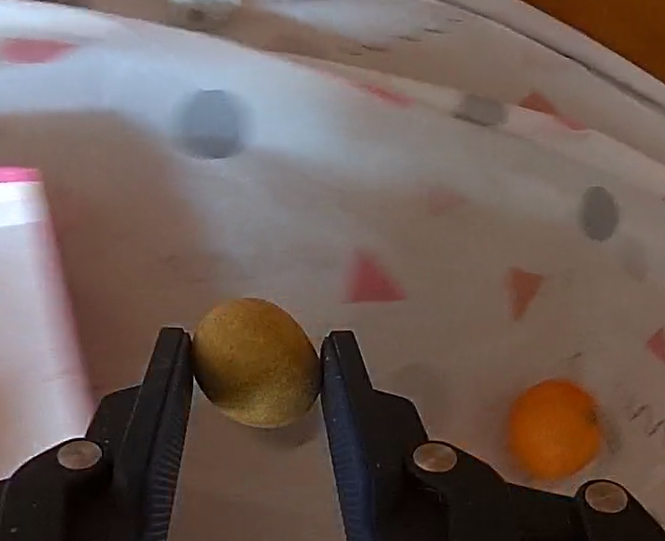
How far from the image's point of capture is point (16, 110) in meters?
0.199

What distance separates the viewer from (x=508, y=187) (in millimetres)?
288

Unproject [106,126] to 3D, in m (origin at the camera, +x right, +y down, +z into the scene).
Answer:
(-0.091, -0.057, 0.215)

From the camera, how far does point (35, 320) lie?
6.85 inches

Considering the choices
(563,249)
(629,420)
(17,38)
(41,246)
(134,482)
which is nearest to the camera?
(134,482)

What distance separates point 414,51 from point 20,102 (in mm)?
217

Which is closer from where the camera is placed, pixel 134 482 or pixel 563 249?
pixel 134 482

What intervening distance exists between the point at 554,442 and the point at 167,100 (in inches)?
8.13

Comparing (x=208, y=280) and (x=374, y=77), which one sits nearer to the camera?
(x=208, y=280)

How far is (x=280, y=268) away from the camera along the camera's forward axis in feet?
0.722

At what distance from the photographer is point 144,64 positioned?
8.45 inches

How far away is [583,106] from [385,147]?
6.81 inches

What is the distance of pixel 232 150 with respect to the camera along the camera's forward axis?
234 mm

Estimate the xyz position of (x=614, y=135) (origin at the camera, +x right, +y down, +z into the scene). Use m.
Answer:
(0.191, -0.083, 0.344)

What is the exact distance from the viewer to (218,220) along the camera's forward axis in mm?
219

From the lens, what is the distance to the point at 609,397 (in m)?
0.257

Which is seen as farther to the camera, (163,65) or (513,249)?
(513,249)

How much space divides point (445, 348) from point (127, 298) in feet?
0.416

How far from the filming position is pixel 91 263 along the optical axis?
192 mm

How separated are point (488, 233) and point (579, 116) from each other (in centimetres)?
13.3

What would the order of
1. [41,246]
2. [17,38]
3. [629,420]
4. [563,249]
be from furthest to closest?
[563,249], [629,420], [17,38], [41,246]

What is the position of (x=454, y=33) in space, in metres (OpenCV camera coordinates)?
(0.078, -0.143, 0.327)

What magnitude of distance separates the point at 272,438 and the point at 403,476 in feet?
0.382
